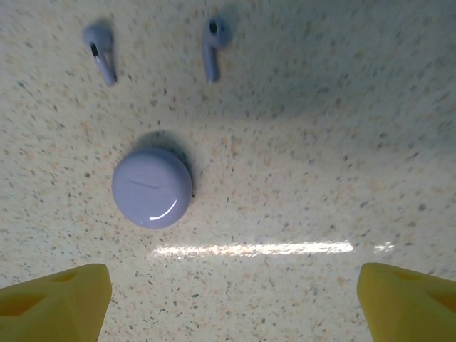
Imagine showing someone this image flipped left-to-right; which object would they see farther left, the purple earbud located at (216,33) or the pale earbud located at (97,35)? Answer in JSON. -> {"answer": "the purple earbud"}
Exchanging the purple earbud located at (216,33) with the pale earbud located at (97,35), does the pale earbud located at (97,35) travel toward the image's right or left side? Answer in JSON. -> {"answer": "right"}
